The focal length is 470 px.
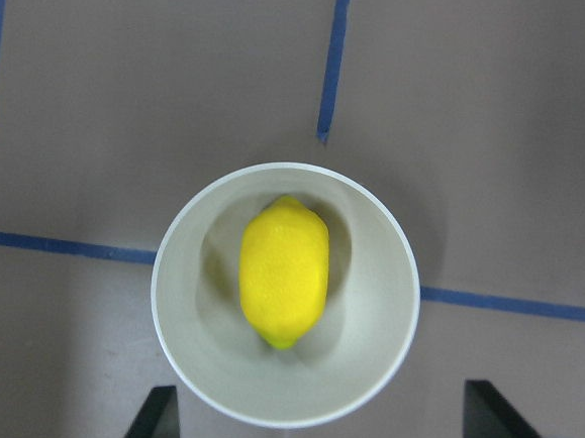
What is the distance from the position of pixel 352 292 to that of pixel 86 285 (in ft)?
0.629

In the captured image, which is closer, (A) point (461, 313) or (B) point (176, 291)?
(B) point (176, 291)

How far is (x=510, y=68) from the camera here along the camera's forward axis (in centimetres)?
32.8

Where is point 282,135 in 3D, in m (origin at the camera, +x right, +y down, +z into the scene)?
(-0.007, -0.059, 0.334)

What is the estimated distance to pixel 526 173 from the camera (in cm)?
33.0

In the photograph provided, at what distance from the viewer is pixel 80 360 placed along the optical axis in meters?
0.340

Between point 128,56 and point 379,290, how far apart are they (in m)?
0.239

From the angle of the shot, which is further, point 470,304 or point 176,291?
point 470,304

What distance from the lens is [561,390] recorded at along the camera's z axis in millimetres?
333

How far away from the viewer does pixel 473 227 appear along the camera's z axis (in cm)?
33.2

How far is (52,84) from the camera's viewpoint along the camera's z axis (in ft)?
1.104

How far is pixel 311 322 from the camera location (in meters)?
0.288

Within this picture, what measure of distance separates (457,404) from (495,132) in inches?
7.62

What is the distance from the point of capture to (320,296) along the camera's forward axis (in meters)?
0.285

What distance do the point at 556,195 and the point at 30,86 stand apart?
0.381 metres

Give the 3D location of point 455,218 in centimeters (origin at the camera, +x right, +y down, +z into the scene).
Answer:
(11.4, 0.0, 33.2)

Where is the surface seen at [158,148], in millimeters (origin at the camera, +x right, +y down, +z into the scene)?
(-96, -50, 336)

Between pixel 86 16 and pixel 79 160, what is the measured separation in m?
0.104

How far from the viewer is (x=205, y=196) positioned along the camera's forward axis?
0.872ft

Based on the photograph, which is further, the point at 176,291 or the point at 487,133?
the point at 487,133

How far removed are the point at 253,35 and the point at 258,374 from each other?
9.19 inches
